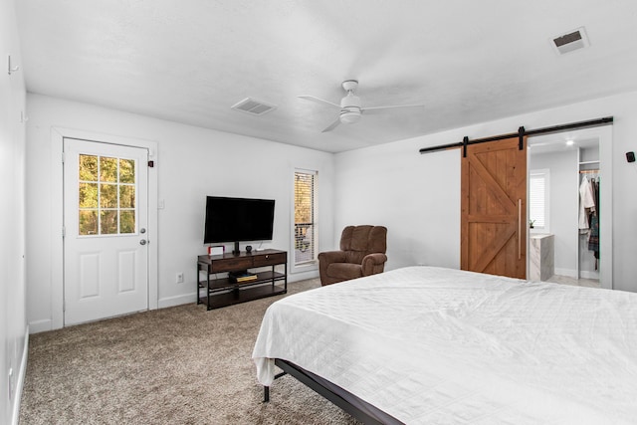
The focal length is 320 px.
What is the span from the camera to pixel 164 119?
14.0 ft

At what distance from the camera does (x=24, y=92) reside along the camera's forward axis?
307 cm

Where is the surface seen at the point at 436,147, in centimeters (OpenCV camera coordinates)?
(179, -98, 488)

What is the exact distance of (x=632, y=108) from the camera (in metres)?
3.33

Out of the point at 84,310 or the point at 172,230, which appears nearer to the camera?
the point at 84,310

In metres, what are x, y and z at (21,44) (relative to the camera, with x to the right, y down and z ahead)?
(-2.19, -1.24, 2.36)

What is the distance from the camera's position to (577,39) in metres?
2.29

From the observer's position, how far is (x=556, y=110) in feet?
12.4

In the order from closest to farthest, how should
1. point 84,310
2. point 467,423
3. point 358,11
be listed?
point 467,423
point 358,11
point 84,310

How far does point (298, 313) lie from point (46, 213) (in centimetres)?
326

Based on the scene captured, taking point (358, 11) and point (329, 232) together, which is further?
point (329, 232)

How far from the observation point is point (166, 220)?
4.34 metres

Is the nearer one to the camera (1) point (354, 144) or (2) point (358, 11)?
(2) point (358, 11)

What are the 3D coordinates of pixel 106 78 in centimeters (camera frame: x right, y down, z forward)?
(-196, -125, 297)

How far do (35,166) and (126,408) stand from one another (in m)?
2.80

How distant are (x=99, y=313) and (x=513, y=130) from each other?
5575 millimetres

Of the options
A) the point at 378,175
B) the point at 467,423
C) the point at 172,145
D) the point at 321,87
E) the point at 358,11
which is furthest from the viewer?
the point at 378,175

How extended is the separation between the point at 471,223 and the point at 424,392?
373 cm

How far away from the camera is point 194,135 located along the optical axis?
458cm

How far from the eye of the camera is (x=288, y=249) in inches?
227

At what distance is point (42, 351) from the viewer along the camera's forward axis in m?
2.91

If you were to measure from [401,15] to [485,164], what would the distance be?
9.80 ft

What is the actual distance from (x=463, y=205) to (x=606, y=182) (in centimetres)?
155
